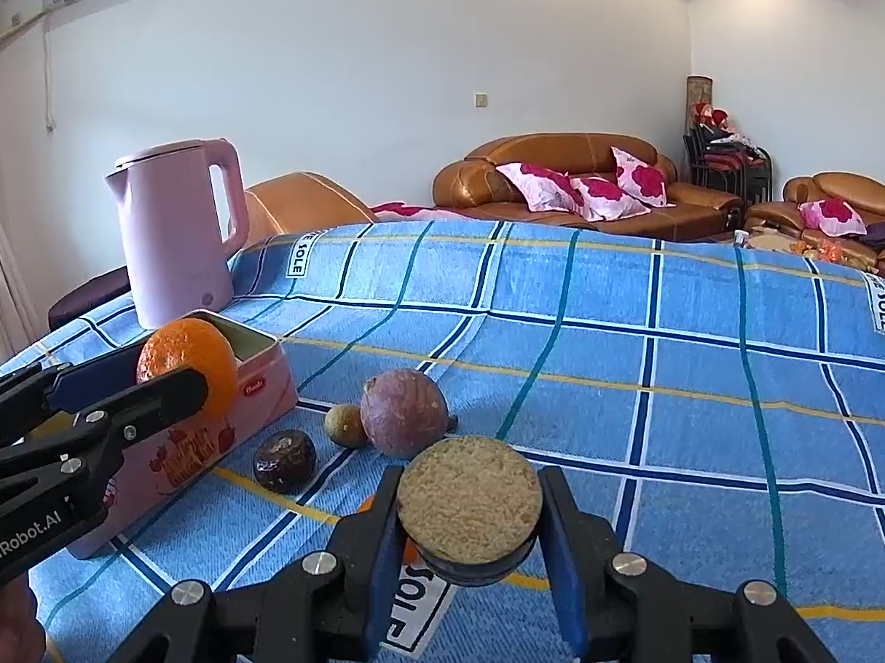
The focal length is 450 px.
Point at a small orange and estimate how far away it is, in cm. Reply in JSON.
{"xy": [191, 342], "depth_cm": 15.2}
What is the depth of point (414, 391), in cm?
22.6
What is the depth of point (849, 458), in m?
0.194
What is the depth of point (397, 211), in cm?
158.2
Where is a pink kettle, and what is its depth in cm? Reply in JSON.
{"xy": [162, 188], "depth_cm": 38.5}
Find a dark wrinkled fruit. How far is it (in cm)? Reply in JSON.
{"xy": [288, 460], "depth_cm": 21.7}
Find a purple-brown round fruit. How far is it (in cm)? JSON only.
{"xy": [405, 411], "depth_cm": 22.1}
